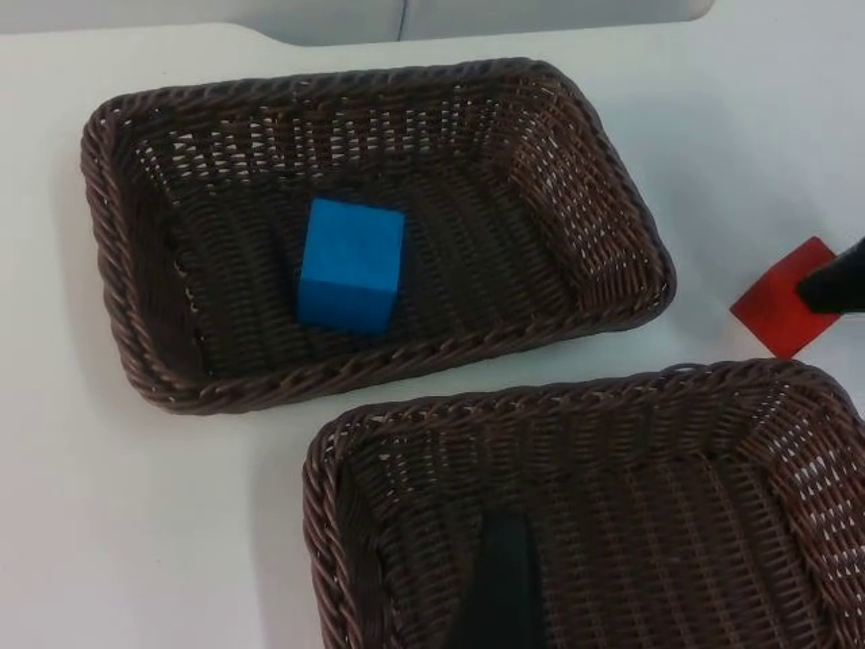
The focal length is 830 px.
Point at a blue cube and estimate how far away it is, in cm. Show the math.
Pixel: (353, 253)
Edges: (341, 328), (361, 205)
Size in the image = √((361 - 341)² + (328 - 205)²) = 125 px
Physical size ≈ 6.7 cm
Distance from the camera = focal length · physical size / size in the image = 830 · 6.7 / 125 = 44.5 cm
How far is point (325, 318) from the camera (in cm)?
44.6
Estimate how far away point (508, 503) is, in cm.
43.2
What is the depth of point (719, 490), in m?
0.461
